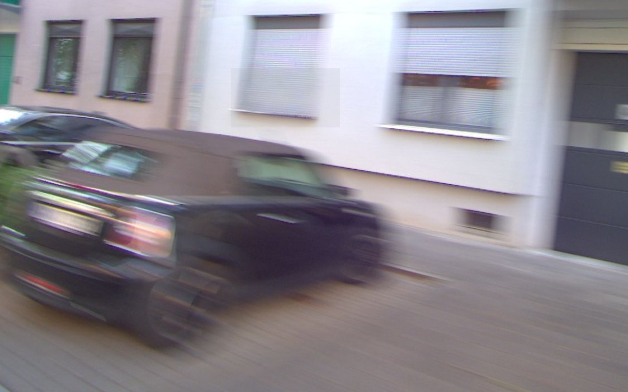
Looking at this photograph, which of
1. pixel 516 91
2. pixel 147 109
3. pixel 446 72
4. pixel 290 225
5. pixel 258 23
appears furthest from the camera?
pixel 147 109

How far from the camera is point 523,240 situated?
7990mm

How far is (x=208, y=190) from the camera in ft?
13.5

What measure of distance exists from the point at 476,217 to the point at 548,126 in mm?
1788

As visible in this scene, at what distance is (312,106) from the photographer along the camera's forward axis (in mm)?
10799

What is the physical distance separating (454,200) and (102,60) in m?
10.5

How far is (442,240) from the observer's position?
8375 millimetres

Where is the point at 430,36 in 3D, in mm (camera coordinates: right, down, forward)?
(1955, -2579, 8947)

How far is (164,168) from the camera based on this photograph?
156 inches

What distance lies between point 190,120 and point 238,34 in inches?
86.9

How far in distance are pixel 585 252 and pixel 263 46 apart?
288 inches

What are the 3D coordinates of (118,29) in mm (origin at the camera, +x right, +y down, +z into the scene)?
(-4861, -4074, 14664)

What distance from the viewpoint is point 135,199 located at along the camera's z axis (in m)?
3.82

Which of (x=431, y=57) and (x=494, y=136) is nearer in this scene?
(x=494, y=136)

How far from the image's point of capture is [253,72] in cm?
1166

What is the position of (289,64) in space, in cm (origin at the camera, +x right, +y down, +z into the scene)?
(-47, -251, 1099)

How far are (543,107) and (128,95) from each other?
10.4m

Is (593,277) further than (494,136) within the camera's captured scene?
No

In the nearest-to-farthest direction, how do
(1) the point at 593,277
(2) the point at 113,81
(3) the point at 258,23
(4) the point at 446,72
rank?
1. (1) the point at 593,277
2. (4) the point at 446,72
3. (3) the point at 258,23
4. (2) the point at 113,81

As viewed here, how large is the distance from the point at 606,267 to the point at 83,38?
1426 cm

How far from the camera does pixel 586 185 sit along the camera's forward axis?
7902mm

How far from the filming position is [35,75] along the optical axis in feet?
56.2

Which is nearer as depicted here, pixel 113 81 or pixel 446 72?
pixel 446 72
